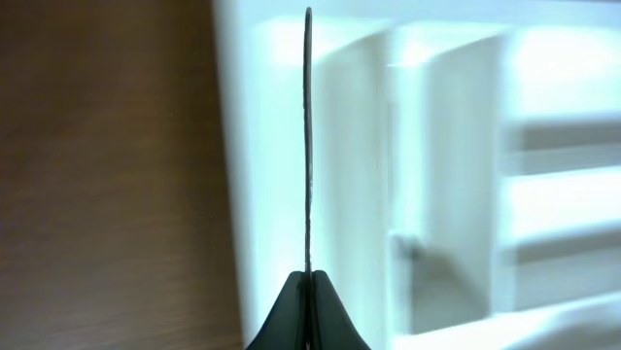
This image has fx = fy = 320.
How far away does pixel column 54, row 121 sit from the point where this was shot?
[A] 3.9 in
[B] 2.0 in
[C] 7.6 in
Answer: [C]
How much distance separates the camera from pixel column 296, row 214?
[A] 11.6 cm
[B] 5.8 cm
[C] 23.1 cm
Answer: [C]
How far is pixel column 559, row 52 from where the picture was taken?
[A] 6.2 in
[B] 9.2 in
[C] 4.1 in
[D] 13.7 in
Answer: [B]
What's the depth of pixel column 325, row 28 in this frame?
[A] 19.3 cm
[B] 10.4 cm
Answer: [A]
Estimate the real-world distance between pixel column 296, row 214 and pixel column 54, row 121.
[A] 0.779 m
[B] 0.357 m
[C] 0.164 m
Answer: [C]
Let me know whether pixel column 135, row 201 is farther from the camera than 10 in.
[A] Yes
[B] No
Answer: [B]
